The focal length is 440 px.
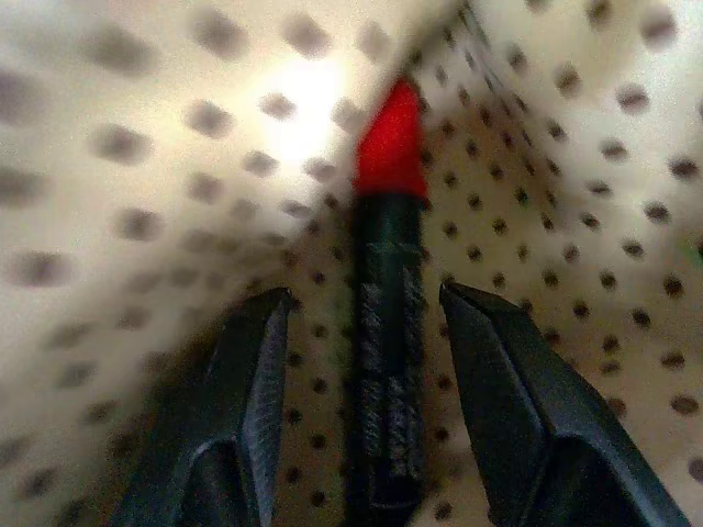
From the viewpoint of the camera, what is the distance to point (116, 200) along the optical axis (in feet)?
0.198

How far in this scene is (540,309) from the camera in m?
0.107

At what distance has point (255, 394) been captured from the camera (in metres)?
0.067

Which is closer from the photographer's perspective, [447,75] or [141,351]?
[141,351]

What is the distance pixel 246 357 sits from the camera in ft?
0.227

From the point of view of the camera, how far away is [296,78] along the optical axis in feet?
0.225

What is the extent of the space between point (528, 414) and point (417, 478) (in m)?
0.044

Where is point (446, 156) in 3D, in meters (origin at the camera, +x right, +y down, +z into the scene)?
(0.026, -0.028, 0.114)

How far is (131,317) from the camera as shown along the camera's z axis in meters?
0.071

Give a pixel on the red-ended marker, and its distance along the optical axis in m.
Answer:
(387, 329), 0.101 m

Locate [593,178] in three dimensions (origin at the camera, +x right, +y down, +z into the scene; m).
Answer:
(0.053, -0.018, 0.092)

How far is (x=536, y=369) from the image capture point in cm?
6.8

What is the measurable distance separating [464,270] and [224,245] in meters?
0.063

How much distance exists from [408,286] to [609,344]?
4.7 centimetres

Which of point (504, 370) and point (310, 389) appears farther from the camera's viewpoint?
point (310, 389)

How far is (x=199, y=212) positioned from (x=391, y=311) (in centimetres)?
5.0

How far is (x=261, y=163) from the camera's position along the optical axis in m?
0.074
